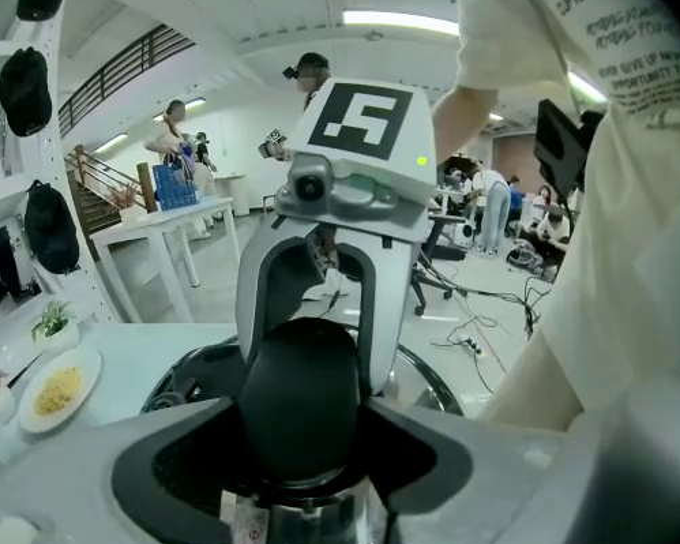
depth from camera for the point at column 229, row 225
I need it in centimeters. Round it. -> 145 centimeters
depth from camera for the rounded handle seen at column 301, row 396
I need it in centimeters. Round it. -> 7 centimeters
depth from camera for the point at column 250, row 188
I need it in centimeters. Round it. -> 363 centimeters
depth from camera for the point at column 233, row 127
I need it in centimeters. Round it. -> 322 centimeters
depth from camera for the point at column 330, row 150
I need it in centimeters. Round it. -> 12 centimeters
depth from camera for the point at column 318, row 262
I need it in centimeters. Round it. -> 17 centimeters
